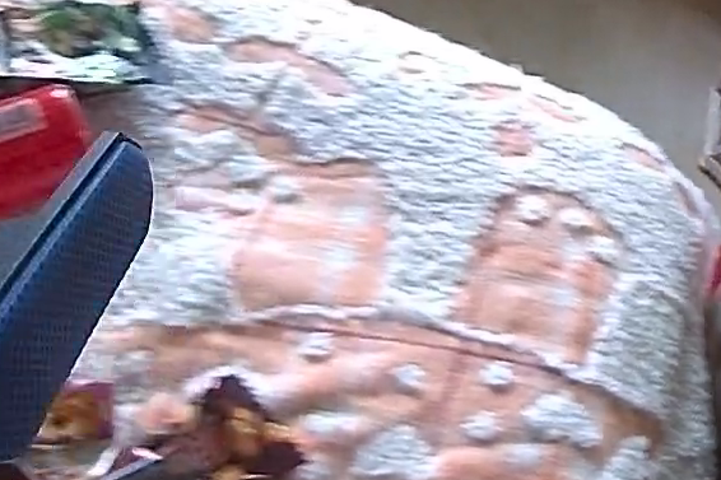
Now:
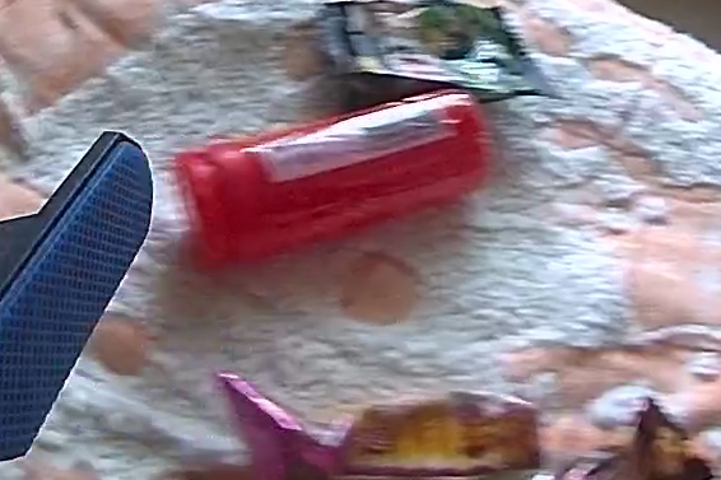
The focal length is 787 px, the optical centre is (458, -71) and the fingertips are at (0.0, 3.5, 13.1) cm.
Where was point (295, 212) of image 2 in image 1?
out of view
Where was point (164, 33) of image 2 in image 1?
out of view
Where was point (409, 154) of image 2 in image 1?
[3, 147]
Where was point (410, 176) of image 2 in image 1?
[7, 168]
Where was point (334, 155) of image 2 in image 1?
out of view
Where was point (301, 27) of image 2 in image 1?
out of view
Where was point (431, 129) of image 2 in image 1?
[24, 122]
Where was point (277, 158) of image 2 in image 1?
out of view
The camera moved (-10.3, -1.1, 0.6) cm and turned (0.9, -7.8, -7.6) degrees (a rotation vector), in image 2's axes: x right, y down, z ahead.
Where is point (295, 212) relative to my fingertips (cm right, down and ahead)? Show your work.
In image 1: out of view, so can't triangulate
Estimated depth ≈ 19.1 cm
Right of the camera ≈ -4.2 cm
Down from the camera ≈ 7.3 cm
From the fingertips = (right, down, depth) - fingertips = (-4.2, 7.3, 19.1) - (0.0, 3.5, 13.1) = (-4.2, 3.8, 6.0) cm
If I closed now, would that point be between the fingertips? no
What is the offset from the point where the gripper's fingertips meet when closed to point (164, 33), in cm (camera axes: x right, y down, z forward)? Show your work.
In image 1: out of view, so can't triangulate
Estimated depth ≈ 24.3 cm
Right of the camera ≈ -9.6 cm
Down from the camera ≈ 3.4 cm
From the fingertips = (right, down, depth) - fingertips = (-9.6, 3.4, 24.3) - (0.0, 3.5, 13.1) = (-9.6, -0.1, 11.2) cm
If I closed now, would that point be between the fingertips? no
